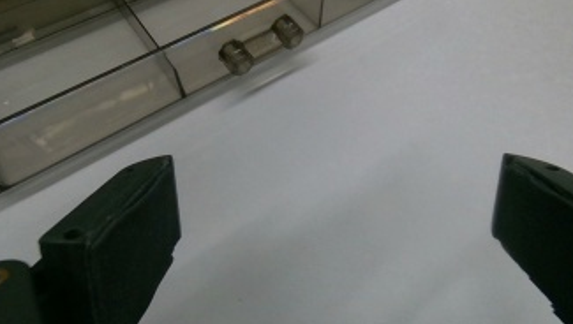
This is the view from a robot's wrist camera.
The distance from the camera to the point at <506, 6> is 19 cm.
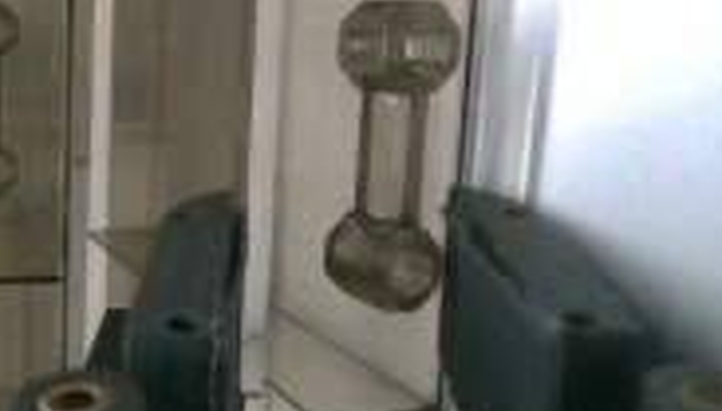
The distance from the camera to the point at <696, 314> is 9 cm.
